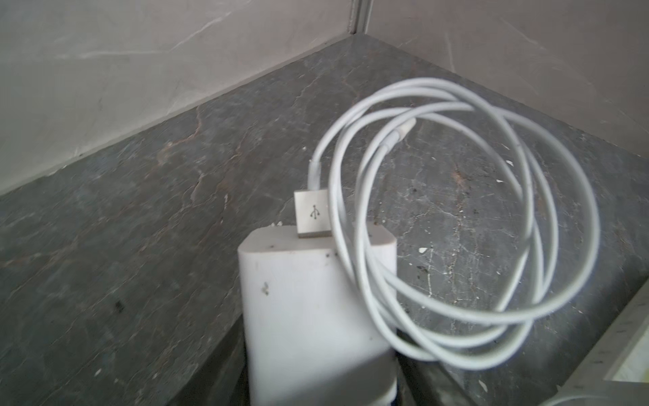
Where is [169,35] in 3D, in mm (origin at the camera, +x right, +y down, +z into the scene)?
(-193, -184, 281)

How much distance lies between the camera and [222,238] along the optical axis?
0.214 metres

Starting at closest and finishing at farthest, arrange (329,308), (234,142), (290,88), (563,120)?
1. (329,308)
2. (234,142)
3. (290,88)
4. (563,120)

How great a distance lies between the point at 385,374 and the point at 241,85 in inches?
15.80

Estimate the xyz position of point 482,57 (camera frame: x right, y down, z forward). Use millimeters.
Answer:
(312, -251, 446)

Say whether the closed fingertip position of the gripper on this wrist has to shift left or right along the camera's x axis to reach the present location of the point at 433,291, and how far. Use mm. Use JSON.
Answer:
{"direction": "right", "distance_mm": 98}

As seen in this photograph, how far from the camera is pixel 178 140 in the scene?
0.918 feet

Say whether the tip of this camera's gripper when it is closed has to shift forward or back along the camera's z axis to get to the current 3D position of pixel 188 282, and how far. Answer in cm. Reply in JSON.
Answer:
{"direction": "forward", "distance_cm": 9.4}

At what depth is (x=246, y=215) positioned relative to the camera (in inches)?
9.07

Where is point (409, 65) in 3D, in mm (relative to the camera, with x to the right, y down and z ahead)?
(170, -240, 455)

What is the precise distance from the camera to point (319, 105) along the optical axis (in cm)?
35.1

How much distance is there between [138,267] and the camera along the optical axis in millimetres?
192

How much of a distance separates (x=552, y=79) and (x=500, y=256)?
0.382m

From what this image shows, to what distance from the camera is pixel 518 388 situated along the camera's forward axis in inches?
6.67

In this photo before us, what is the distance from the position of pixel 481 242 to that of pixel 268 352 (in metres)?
0.251

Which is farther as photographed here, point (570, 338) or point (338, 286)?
point (570, 338)

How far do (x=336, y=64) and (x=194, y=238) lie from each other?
0.377m

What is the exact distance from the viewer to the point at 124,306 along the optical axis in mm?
174

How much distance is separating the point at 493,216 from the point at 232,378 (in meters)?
0.297

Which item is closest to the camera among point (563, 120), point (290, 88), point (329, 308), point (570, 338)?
point (329, 308)

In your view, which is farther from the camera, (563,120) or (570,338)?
(563,120)

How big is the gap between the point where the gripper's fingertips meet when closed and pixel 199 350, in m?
0.126

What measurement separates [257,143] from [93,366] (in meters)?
0.229

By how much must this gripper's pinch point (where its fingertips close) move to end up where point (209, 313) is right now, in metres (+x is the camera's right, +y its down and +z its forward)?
(-0.090, 0.037, 0.082)

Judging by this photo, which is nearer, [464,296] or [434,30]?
[464,296]

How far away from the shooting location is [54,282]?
0.179 m

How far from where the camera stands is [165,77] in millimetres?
300
